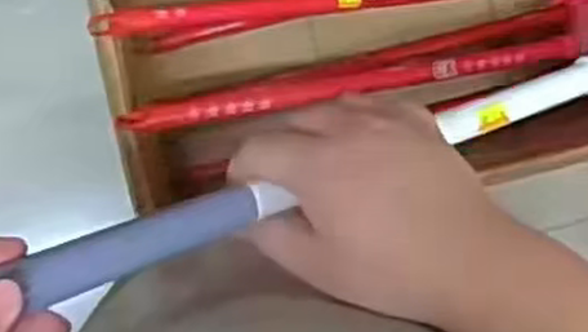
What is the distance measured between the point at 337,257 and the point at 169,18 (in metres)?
0.360

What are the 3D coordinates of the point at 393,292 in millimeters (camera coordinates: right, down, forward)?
(42, 53, 404)

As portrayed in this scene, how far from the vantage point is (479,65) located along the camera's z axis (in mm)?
841

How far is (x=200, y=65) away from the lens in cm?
100.4

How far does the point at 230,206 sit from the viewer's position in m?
0.436

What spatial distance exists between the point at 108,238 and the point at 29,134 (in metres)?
1.633

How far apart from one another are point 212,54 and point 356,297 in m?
0.629

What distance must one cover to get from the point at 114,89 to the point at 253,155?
0.303 meters

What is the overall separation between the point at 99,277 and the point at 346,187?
0.357ft

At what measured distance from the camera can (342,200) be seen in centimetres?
40.5

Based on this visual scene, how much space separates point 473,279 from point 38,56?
1.666m

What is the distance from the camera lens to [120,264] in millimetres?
407

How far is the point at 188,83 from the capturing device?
1001mm

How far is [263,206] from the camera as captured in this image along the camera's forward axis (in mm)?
437

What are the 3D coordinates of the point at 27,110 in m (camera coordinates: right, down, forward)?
(-0.540, -0.112, 1.959)

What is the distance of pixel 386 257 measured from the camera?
403mm

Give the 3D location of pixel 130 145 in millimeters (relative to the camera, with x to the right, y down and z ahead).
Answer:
(-119, -15, 707)

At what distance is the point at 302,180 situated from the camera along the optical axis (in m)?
0.417
